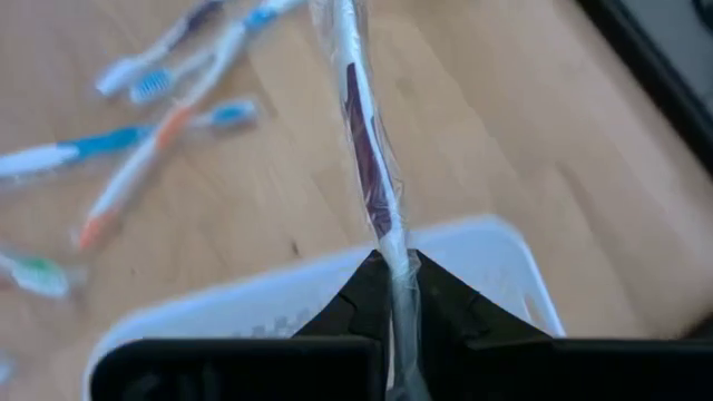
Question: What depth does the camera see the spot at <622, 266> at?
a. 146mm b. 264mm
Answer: b. 264mm

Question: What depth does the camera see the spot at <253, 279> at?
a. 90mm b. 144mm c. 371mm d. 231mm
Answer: d. 231mm

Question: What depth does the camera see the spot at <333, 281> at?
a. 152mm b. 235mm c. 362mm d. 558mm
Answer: b. 235mm

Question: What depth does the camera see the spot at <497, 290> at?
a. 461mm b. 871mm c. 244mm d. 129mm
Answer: c. 244mm

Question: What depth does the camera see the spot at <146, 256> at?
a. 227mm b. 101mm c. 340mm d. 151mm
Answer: a. 227mm

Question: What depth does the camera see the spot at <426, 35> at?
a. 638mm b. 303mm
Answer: b. 303mm

